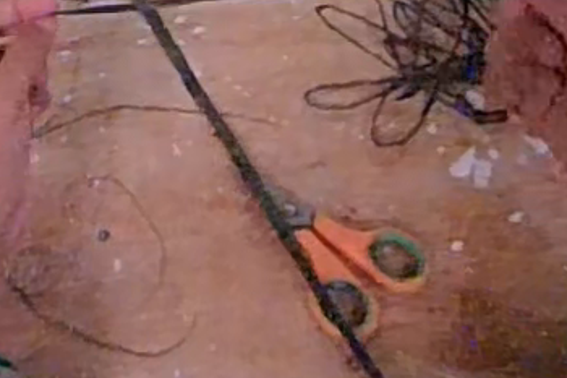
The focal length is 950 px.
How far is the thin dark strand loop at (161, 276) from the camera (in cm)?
49.5
